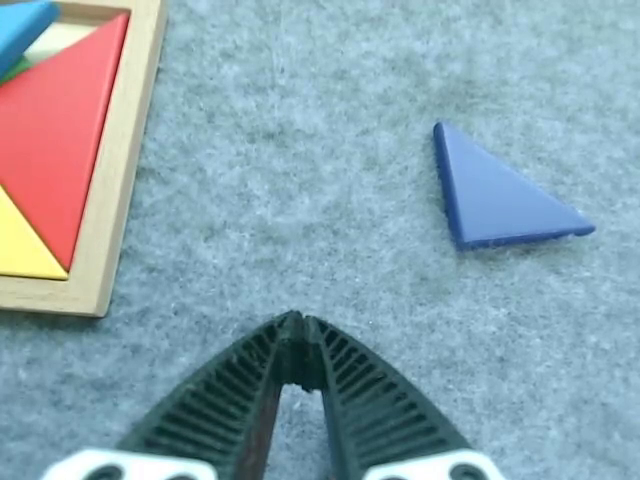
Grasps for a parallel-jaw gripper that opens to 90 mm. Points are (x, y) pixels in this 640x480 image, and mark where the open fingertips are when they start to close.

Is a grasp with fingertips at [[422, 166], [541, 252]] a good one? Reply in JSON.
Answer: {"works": false, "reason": "slips"}

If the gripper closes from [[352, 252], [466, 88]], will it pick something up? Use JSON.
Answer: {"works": false, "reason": "slips"}

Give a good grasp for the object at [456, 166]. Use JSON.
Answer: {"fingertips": [[438, 271], [527, 156]]}

